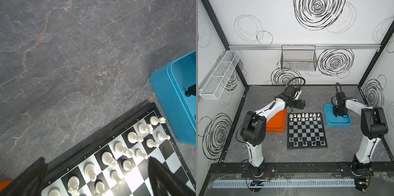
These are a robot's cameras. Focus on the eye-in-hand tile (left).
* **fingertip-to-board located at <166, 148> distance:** 212 millimeters.
